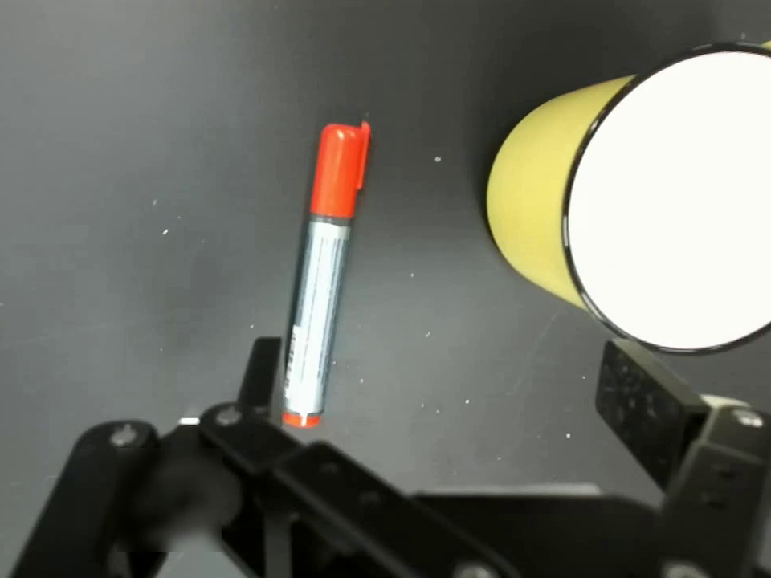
In a 1x2 grid whose cells are indexed by decreasing x, which cell contains the cup, column 1 or column 0? column 0
If you were aiming the camera, would you swing it left or right to put the cup dead centre? right
